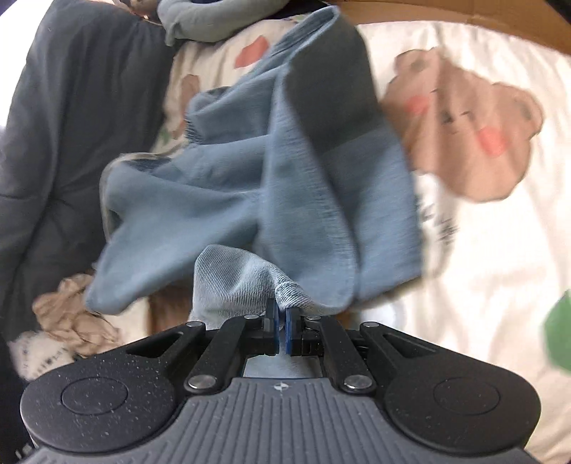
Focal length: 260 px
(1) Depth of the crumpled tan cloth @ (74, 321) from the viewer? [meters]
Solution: 0.42 meters
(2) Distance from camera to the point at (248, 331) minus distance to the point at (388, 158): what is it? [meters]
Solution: -0.14 meters
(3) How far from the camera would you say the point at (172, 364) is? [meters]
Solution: 0.06 meters
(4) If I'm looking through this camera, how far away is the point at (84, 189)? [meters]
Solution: 0.45 meters
